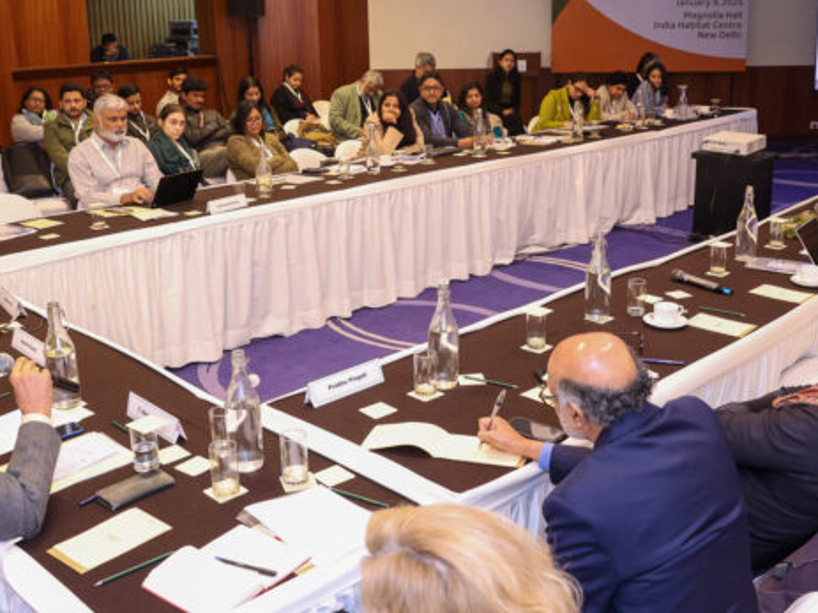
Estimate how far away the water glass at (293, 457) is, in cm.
212.9
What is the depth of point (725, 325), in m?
3.232
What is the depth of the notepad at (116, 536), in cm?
193.3
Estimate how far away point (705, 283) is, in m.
3.621
